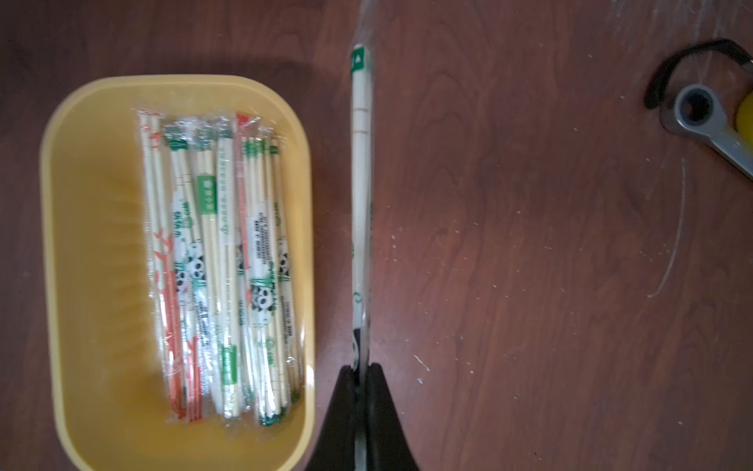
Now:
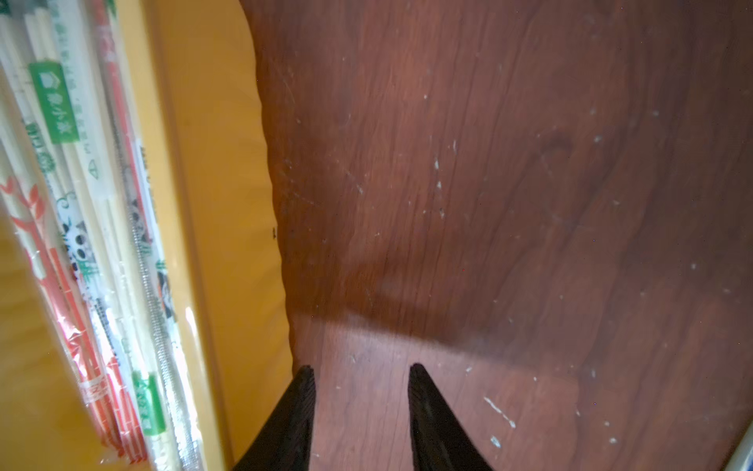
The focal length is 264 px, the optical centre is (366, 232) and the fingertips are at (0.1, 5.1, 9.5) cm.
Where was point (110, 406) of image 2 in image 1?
[182, 379]
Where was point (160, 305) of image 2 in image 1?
[245, 305]
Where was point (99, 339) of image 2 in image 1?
[187, 331]
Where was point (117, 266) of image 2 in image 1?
[224, 281]
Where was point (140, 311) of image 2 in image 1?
[234, 308]
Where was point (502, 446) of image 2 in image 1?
[423, 382]
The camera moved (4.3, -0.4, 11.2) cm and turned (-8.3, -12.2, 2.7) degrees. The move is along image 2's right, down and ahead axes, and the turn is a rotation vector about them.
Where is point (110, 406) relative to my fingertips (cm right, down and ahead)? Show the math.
In image 1: (182, 379)
Lens distortion: small
Without the rotation = (182, 379) rotated by (8.3, 12.2, -2.7) degrees = (269, 326)
Shift in x = 269 − 110 = 159 px
Pixels from centre = 269 − 366 = -97 px
Depth = (focal length × move right − pixels from centre × move ahead) ÷ shift = (264 × 4.3 − (-97) × 11.2) ÷ 159 = (1135.2 − (-1086.4)) ÷ 159 = 2221.6 ÷ 159 = 14.0 cm
Right of the camera ≈ -13.6 cm
Down from the camera ≈ 8.6 cm
Offset = (right, down, depth) − fingertips = (-13.6, 8.6, 14.0) − (0.1, 5.1, 9.5) = (-13.7, 3.5, 4.5) cm
Is that point where the fingertips would close? no
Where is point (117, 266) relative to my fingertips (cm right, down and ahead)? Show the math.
In image 1: (224, 281)
Lens distortion: small
Without the rotation = (224, 281) rotated by (8.3, 12.2, -2.7) degrees = (293, 244)
Shift in x = 293 − 117 = 176 px
Pixels from centre = 293 − 366 = -73 px
Depth = (focal length × move right − pixels from centre × move ahead) ÷ shift = (264 × 4.3 − (-73) × 11.2) ÷ 176 = (1135.2 − (-817.6)) ÷ 176 = 1952.8 ÷ 176 = 11.1 cm
Right of the camera = (x − centre x) × depth ÷ focal length = (117 − 366) × 11.1 ÷ 264 = -10.5 cm
Down from the camera = (y − centre y) × depth ÷ focal length = (266 − 232) × 11.1 ÷ 264 = 1.4 cm
Offset = (right, down, depth) − fingertips = (-10.5, 1.4, 11.1) − (0.1, 5.1, 9.5) = (-10.6, -3.7, 1.6) cm
Is that point where the fingertips would close? no
